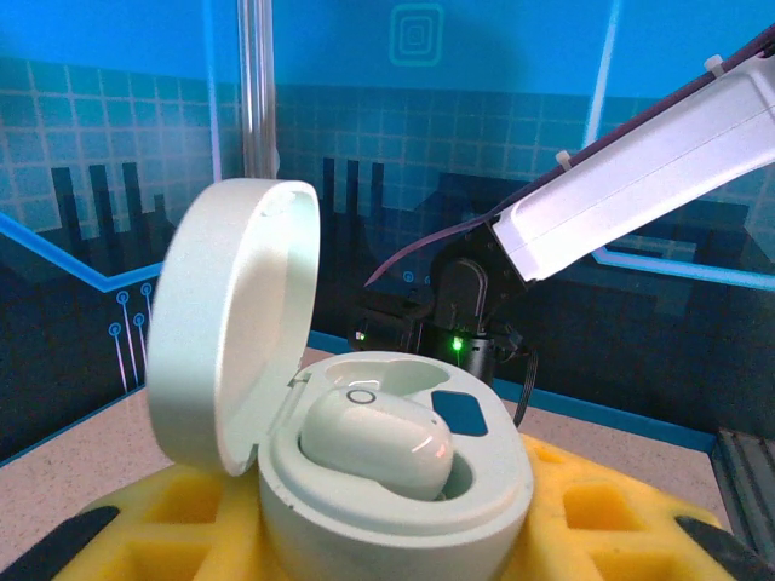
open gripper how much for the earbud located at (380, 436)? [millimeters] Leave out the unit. 13
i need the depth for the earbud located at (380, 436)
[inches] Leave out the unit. 2.7
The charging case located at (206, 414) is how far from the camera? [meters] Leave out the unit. 0.059
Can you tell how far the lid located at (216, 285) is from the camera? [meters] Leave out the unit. 0.059
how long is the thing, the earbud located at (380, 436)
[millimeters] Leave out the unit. 23
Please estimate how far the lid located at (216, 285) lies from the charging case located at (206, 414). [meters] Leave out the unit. 0.016
